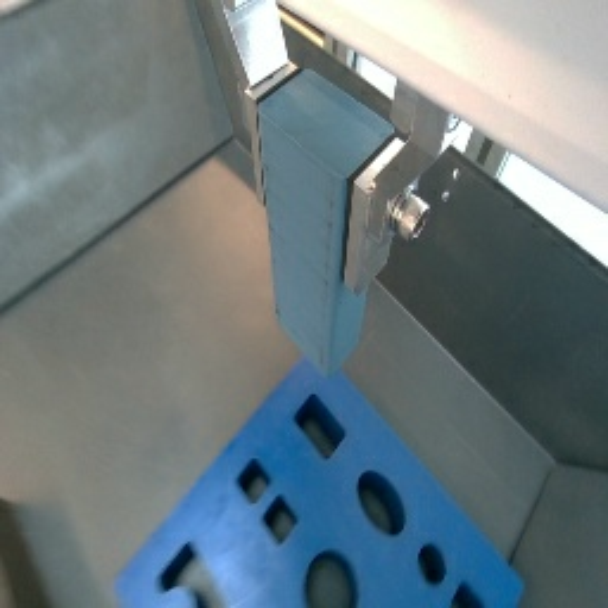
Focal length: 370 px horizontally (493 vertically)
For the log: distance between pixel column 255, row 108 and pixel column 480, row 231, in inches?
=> 11.3 in
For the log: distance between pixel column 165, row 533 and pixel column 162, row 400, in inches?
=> 4.8 in
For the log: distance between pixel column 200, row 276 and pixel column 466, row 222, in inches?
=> 12.0 in
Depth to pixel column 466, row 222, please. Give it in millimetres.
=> 352 mm
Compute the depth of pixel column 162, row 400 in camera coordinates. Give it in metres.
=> 0.395 m
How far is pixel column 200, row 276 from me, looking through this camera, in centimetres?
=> 46.4 cm
